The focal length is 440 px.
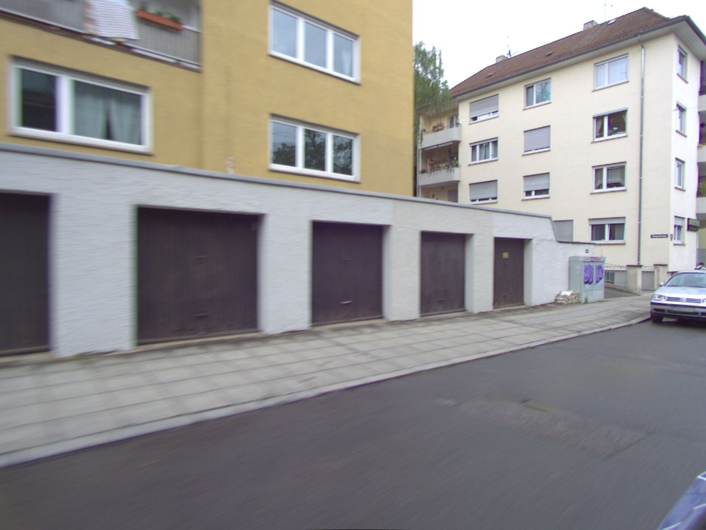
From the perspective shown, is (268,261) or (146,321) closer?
(146,321)

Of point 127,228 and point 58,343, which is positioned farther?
point 127,228

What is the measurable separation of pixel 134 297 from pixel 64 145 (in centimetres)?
402

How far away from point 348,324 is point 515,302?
664cm

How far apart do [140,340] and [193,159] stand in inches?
192

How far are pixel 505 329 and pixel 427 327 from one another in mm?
1709

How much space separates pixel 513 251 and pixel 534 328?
4.11 meters

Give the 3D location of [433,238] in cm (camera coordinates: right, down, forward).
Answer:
(204, -64, 1103)

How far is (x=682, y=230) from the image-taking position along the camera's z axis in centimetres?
2435

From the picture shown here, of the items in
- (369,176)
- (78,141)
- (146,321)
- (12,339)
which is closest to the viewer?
(12,339)

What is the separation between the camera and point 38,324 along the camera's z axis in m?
5.98

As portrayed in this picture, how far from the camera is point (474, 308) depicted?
11.8m

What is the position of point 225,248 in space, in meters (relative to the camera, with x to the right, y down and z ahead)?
(-2.20, -0.27, 7.60)

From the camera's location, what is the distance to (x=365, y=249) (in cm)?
960

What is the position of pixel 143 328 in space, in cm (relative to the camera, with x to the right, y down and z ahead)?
(-323, 94, 680)

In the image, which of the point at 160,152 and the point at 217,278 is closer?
the point at 217,278

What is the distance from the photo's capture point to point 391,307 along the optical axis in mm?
9850

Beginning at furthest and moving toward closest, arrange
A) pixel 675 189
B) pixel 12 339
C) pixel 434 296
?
pixel 675 189 → pixel 434 296 → pixel 12 339

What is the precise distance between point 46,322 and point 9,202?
158 cm

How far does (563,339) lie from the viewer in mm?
8770

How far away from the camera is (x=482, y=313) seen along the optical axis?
11.8m

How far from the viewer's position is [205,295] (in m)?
7.39

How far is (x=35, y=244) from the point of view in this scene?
5.94 meters
